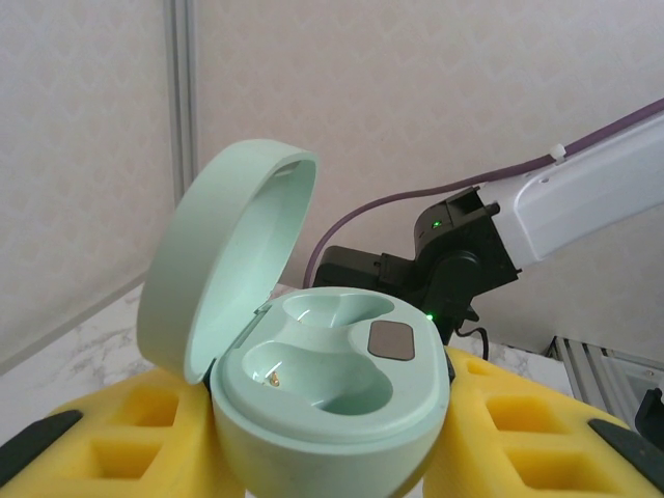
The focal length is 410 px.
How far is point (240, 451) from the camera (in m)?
0.07
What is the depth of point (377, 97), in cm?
64.6
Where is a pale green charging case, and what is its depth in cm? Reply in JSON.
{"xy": [330, 381], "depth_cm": 8.0}
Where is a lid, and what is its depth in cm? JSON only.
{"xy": [205, 272], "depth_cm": 6.3}
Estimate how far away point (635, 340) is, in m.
0.67
